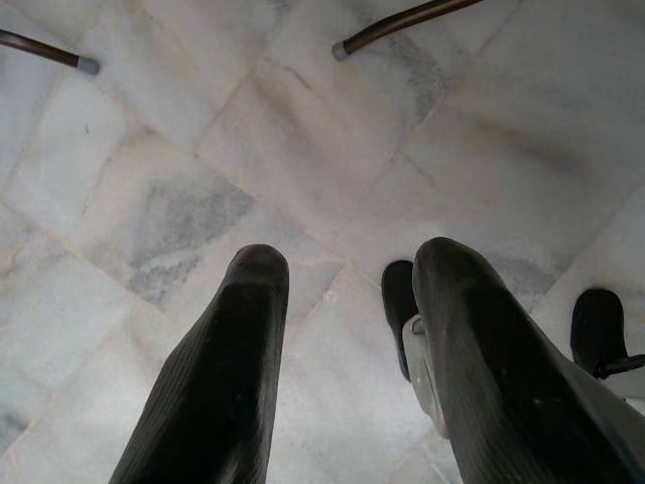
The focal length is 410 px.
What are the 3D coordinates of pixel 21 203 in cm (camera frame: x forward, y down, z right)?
(69.7, -6.5, -51.8)

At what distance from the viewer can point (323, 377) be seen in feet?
2.132

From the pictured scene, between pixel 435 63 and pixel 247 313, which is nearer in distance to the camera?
pixel 247 313

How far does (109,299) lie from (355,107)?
51.4 centimetres

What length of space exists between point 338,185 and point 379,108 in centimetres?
13.7

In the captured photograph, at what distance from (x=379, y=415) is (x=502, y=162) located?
43.7cm

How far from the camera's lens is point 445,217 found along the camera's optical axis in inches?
25.06

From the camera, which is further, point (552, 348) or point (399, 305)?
point (399, 305)

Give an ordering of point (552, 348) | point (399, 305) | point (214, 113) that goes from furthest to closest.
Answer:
point (214, 113)
point (399, 305)
point (552, 348)

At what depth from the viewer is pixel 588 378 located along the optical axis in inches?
2.68

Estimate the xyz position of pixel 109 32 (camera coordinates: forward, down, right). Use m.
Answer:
(0.683, -0.349, -0.361)

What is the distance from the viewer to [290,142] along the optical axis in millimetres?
657

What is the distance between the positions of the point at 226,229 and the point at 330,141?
218 millimetres

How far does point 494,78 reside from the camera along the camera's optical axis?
2.069ft

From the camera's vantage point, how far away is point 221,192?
2.187ft

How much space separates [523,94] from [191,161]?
0.534 m

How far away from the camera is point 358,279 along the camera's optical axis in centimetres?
64.7

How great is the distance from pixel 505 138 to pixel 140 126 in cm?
58.7

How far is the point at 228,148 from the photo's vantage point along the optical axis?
66.5 cm

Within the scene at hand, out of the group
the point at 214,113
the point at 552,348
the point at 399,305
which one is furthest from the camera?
the point at 214,113

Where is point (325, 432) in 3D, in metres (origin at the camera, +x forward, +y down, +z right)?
(0.649, 0.303, 0.000)

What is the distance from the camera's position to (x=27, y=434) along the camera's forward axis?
27.46 inches
